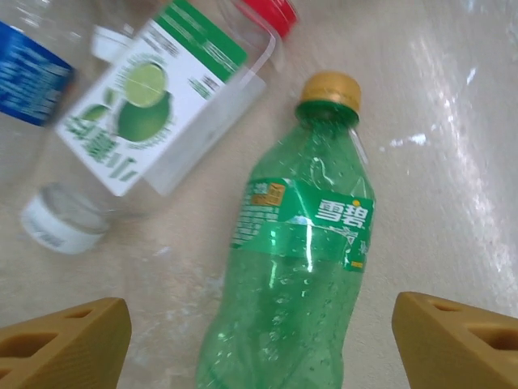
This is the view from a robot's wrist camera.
(1) If a person described the blue-label bottle at pixel (24,73) as being to the left of the lime-label bottle at pixel (154,105) here, did they make an error?
Solution: no
(2) Drawing a vertical divider line midway between the lime-label bottle at pixel (154,105) and the blue-label bottle at pixel (24,73), which side of it is the lime-label bottle at pixel (154,105) on, right or left?
Solution: right
